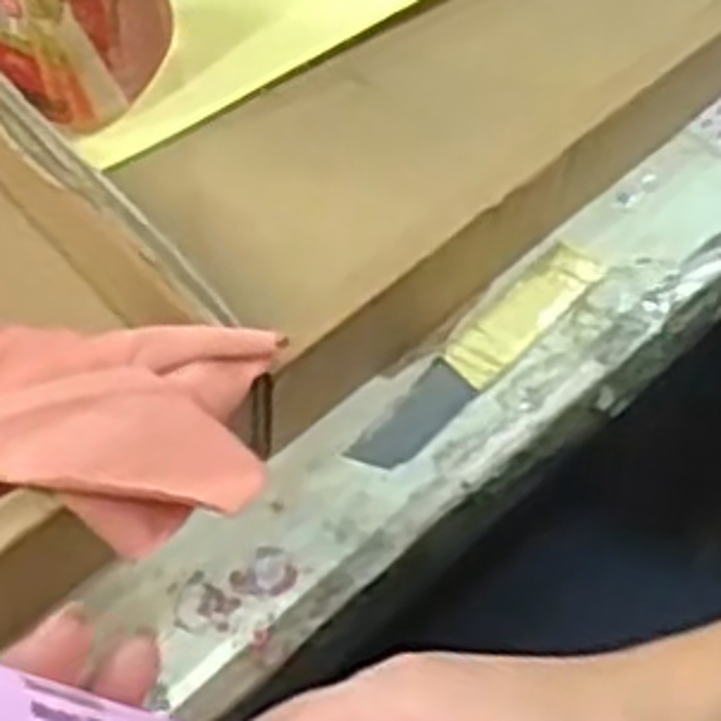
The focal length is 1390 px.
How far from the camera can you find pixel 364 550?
439mm

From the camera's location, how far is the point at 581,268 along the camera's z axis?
1.600 ft

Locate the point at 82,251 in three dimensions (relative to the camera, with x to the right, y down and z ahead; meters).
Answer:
(-0.095, -0.037, 0.474)

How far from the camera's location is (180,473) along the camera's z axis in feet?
1.24

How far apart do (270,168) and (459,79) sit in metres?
0.08

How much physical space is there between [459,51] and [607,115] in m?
0.09

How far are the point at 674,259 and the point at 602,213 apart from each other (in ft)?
0.10

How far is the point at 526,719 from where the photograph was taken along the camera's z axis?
1.120 ft

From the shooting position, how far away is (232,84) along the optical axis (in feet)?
1.68

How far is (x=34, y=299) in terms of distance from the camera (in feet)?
1.55

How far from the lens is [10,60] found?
18.72 inches

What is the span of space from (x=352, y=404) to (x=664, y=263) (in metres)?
0.13

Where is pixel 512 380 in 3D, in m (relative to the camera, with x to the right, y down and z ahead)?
(0.051, 0.006, 0.469)

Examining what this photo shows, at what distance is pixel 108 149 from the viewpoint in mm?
495

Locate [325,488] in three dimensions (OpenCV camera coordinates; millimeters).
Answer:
(-11, 40, 448)

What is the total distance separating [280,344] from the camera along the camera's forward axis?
38.8 centimetres
